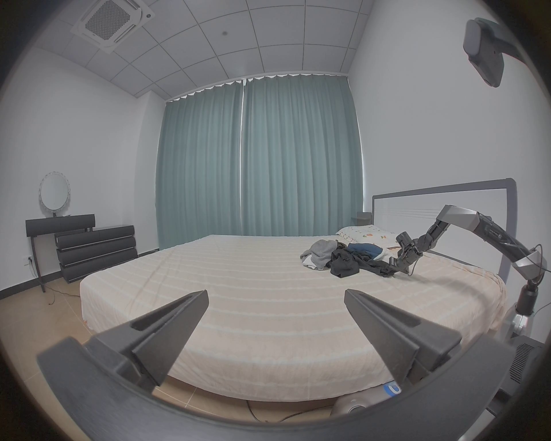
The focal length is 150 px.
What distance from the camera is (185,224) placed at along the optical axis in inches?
84.68

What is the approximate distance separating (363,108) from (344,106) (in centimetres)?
36.3

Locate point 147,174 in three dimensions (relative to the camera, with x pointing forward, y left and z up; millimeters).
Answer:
(1993, 2157, 770)

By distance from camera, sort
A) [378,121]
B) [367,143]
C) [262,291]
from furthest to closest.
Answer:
[367,143], [378,121], [262,291]

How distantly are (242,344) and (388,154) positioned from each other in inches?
71.33

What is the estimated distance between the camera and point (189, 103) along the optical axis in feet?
6.576

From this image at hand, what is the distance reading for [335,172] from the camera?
6.146ft

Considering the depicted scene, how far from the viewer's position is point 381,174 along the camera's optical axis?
1.369 metres

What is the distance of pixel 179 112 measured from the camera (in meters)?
2.036

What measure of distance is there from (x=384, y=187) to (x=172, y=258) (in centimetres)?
199.3

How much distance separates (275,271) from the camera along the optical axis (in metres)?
0.718

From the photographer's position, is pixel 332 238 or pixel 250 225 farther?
pixel 250 225

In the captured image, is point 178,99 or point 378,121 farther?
point 178,99

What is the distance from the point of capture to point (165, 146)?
210.5 cm

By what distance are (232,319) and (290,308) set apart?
0.603 ft

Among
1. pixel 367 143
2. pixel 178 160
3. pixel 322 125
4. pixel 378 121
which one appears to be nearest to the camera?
pixel 378 121

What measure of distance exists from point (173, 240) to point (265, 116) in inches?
95.96

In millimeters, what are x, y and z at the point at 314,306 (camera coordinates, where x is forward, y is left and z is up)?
(431, -129, -280)

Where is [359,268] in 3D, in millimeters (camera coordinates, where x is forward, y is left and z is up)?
(689, -443, -250)

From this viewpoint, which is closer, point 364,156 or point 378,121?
point 378,121

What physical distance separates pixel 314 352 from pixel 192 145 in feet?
8.932

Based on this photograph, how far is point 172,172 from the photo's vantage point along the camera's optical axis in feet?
6.960

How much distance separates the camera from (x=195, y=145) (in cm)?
204.3
